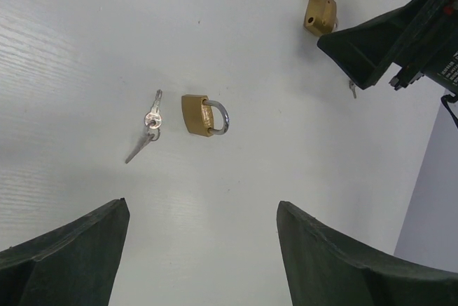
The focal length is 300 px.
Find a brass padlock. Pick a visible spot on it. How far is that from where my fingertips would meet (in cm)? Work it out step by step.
Where the fingertips would meet: at (203, 205), depth: about 14.9 cm
Brass padlock: at (197, 110), depth: about 26.9 cm
Forward = object depth - fingertip depth = 26.9 - 14.9 = 12.0 cm
Right of the fingertips: about -0.9 cm
Down from the fingertips: about -7.1 cm
Distance = sqrt(forward^2 + right^2 + down^2) = sqrt(12.0^2 + (-0.9)^2 + (-7.1)^2) = 14.0 cm
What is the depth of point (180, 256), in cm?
32.9
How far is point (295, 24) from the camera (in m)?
0.357
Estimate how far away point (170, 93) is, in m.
0.277
